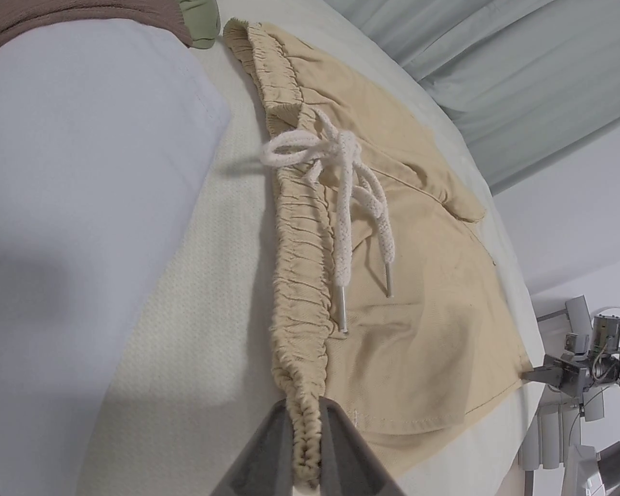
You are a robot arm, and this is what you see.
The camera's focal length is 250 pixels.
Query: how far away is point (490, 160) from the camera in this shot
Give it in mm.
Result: 1566 mm
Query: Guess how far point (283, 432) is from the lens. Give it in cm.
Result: 6.2 cm
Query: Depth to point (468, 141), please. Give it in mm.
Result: 1462 mm
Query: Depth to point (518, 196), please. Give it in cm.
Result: 165.6 cm
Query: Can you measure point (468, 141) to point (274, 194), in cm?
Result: 185.1 cm
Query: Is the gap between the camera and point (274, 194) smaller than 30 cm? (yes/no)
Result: Yes
